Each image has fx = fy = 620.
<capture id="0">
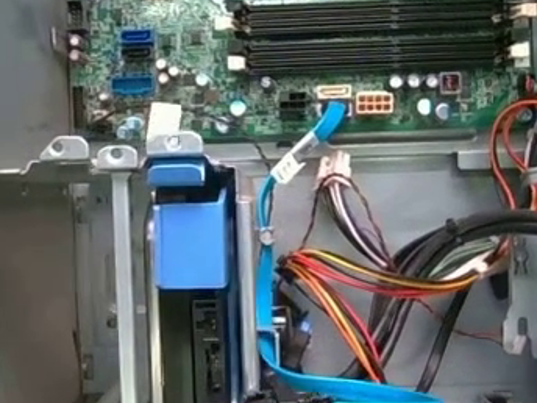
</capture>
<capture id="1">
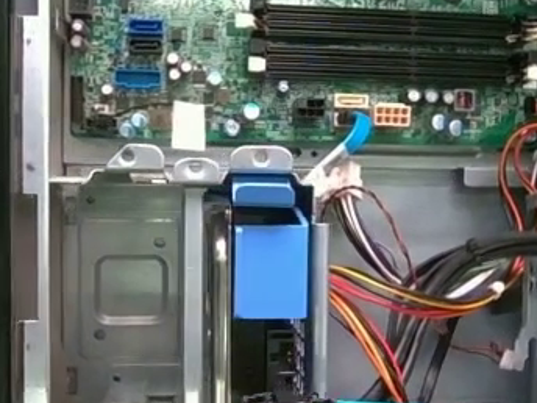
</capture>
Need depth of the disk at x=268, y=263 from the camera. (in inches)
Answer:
6.9
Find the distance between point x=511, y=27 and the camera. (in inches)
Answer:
12.8
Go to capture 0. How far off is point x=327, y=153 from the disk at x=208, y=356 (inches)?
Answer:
6.6
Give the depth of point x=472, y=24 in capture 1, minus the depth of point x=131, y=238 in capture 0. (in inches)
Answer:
5.0
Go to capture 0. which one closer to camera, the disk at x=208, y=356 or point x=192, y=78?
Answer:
disk at x=208, y=356
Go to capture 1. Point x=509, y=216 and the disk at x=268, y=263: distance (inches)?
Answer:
7.7
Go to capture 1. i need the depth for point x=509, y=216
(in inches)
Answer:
12.8
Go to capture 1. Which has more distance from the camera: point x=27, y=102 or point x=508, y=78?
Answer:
point x=508, y=78
